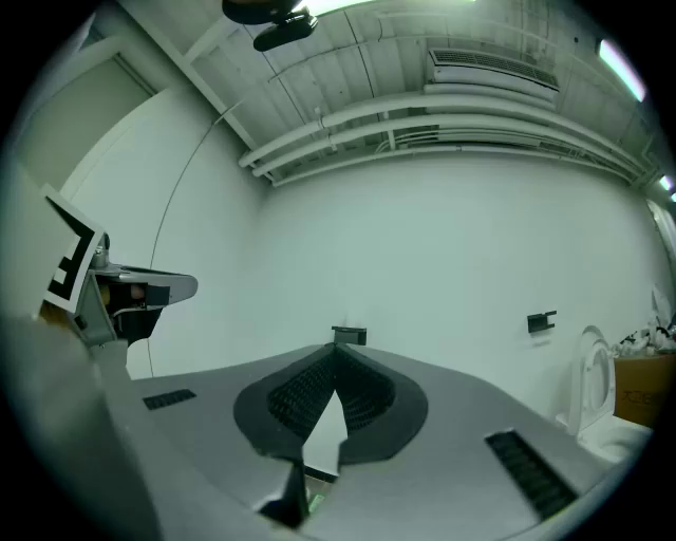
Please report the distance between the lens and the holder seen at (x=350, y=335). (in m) Close to 0.802 m.
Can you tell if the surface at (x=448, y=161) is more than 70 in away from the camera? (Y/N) N.
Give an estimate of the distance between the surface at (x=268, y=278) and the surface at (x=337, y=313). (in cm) 62.5 cm or so.
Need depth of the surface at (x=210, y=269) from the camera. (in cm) That's 105.5 cm.
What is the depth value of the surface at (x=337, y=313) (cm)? Its depth is about 91.8 cm.
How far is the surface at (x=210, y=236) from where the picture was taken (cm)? The camera is 105.7 cm from the surface at (x=210, y=236).
